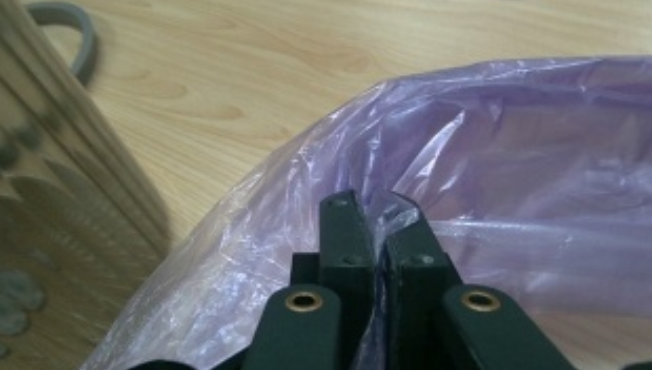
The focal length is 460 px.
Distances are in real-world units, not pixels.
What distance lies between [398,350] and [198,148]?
191mm

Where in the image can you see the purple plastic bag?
(556,160)

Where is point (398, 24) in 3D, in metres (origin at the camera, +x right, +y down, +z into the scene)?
(0.042, -0.093, 0.269)

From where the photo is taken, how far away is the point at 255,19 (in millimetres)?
309

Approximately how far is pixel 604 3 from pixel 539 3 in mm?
31

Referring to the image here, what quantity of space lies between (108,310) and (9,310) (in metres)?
0.037

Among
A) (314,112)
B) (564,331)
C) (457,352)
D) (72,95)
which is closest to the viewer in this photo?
(457,352)

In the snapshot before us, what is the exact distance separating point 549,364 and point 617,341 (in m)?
0.095

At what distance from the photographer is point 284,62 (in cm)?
27.2

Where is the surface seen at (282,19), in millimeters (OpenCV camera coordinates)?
(-28, -107, 301)

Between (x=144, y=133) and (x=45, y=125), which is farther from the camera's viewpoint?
(x=144, y=133)

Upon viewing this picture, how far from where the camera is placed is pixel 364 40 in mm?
266

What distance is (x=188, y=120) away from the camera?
260mm

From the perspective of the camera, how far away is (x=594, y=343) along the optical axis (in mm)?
131

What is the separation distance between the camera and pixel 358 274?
0.076 metres

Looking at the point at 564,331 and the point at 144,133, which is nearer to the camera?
the point at 564,331

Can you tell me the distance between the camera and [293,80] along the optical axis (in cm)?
25.9

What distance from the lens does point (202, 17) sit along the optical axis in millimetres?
329
